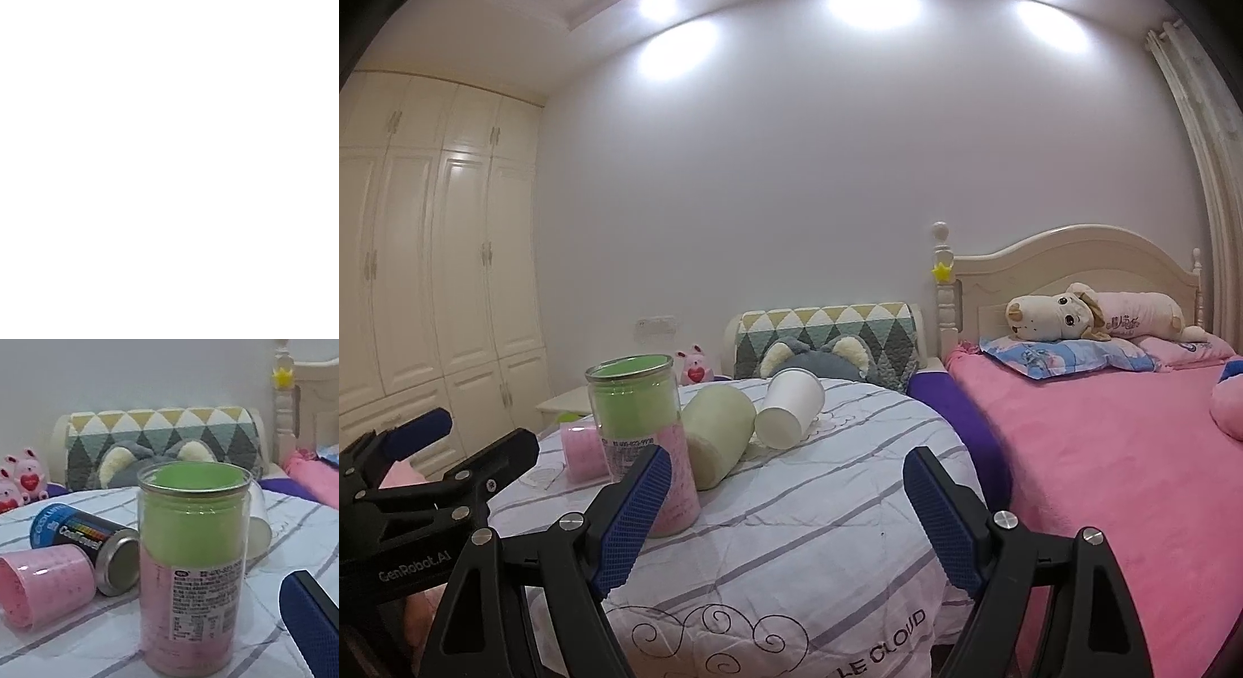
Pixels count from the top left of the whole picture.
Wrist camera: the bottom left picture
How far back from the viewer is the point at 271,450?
1393mm

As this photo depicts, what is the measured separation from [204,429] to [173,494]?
1.075m

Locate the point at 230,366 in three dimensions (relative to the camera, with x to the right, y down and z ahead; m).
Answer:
(0.238, -0.521, 1.305)

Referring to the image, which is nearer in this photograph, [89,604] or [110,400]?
[89,604]

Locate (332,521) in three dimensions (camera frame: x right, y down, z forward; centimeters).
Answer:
(21.4, 2.1, 45.4)

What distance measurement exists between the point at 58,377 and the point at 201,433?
589 millimetres

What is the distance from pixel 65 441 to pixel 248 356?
747 millimetres

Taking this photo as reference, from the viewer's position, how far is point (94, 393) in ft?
4.364

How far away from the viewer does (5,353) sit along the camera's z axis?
1.259 meters

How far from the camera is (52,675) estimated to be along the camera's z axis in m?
0.221

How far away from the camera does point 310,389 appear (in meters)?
1.302

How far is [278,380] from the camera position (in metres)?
1.268

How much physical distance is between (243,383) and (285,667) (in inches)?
49.51

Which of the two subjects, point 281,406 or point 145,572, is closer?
point 145,572

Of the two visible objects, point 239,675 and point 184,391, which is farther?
point 184,391

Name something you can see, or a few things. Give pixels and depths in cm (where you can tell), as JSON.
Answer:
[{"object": "pink cup", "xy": [44, 583], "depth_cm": 26.1}, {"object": "tall clear canister", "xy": [191, 568]}, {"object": "blue can", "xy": [95, 553], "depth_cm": 30.6}]

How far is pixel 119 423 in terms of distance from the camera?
1.245 meters

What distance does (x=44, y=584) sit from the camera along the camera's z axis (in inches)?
10.26
